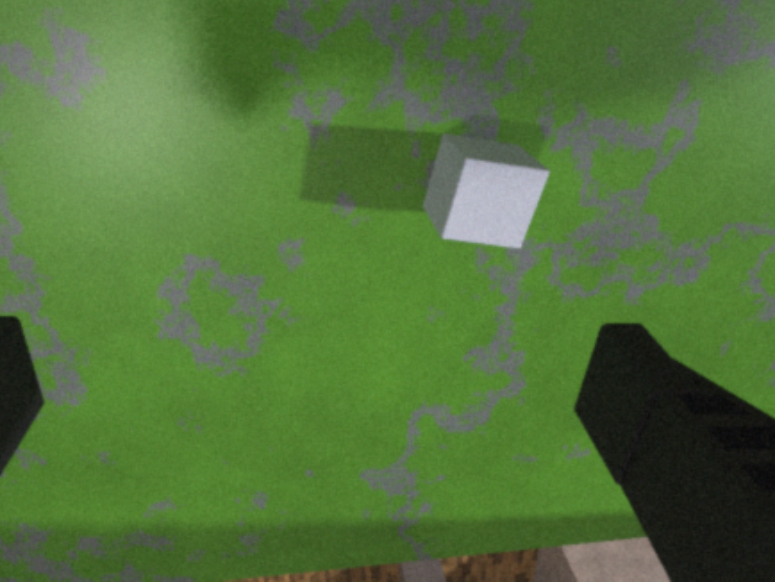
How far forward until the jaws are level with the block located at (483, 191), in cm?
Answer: I'd say 9.1 cm.
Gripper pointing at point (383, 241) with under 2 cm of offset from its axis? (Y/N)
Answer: N
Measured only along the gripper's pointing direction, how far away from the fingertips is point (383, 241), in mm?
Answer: 118 mm along the approach axis.
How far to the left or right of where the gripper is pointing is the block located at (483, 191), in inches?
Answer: 2.2 in right to line up with the block located at (483, 191).
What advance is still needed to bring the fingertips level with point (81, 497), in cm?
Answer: Approx. 11.0 cm.
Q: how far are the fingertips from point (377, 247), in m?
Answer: I'd put it at 0.127 m.
